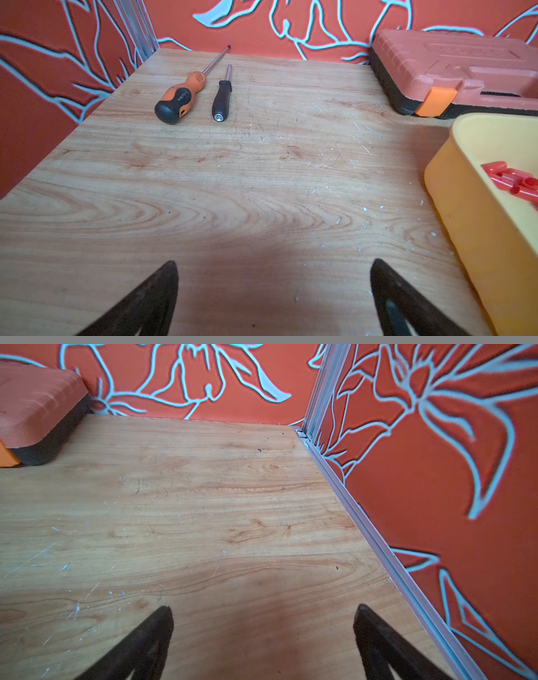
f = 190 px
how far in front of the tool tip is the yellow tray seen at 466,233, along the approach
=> 50 millimeters
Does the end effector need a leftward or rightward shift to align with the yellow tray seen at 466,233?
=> Right
